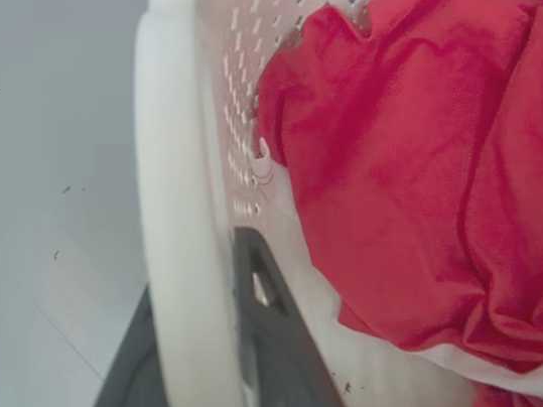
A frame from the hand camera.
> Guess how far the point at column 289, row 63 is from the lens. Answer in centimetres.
20 centimetres
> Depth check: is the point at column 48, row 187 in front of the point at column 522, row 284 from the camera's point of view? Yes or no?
no
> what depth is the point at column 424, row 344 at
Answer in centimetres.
21 centimetres
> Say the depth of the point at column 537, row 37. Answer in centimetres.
19 centimetres
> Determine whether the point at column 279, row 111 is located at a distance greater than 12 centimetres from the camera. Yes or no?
yes
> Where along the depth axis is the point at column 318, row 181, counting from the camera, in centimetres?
21 centimetres
